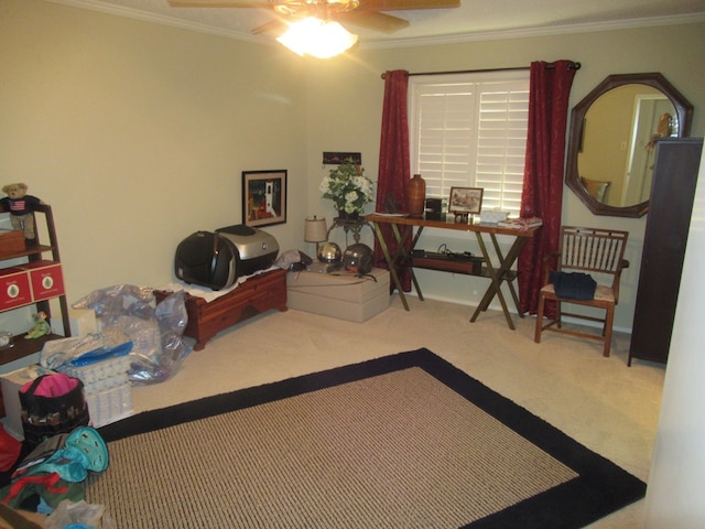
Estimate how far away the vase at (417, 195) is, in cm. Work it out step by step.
Opposite edges: (417, 173), (417, 217)
True span ≈ 39.7 cm
Span in the image = 217 - 173 = 44 px
Focal length ≈ 490 px
Distance = focal length * true span / span in the image = 490 * 39.7 / 44 = 442.1 cm
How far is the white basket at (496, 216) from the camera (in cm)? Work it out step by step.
Opposite edges: (479, 216), (508, 216)
True span ≈ 23.9 cm
Span in the image = 508 - 479 = 29 px
Distance = focal length * true span / span in the image = 490 * 23.9 / 29 = 403.8 cm
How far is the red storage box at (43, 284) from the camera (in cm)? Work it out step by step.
Opposite edges: (29, 280), (64, 280)
True span ≈ 20.1 cm
Span in the image = 64 - 29 = 35 px
Distance = focal length * true span / span in the image = 490 * 20.1 / 35 = 281.4 cm
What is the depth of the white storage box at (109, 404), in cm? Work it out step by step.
Opposite edges: (89, 412), (132, 399)
True span ≈ 25.5 cm
Span in the image = sqrt((132 - 89)^2 + (412 - 399)^2) = 45 px
Distance = focal length * true span / span in the image = 490 * 25.5 / 45 = 277.7 cm
